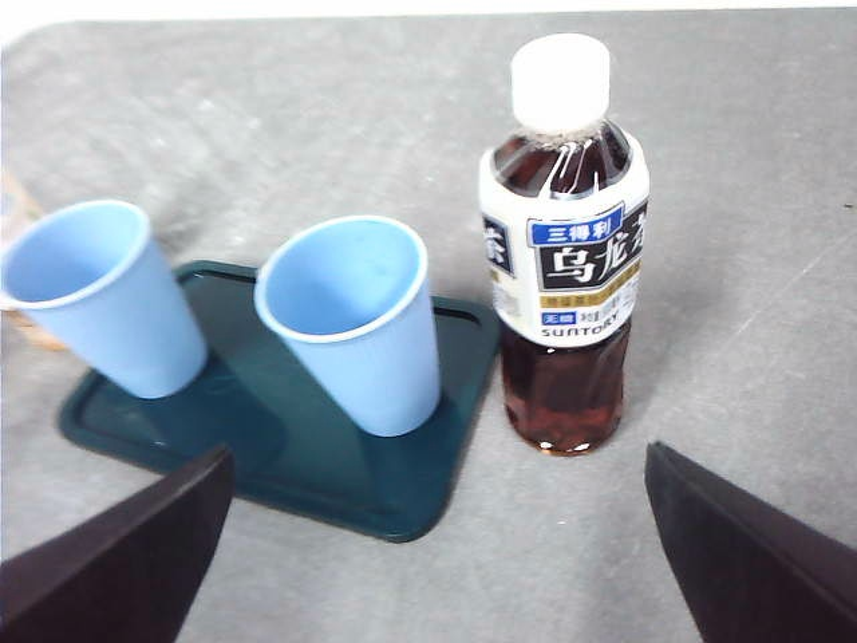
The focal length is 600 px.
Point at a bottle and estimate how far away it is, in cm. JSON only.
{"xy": [564, 188], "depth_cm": 19.9}
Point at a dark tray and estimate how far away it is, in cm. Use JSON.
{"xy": [304, 461], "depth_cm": 34.4}
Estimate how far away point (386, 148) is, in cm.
53.3
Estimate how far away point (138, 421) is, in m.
0.381
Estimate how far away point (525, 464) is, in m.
0.325
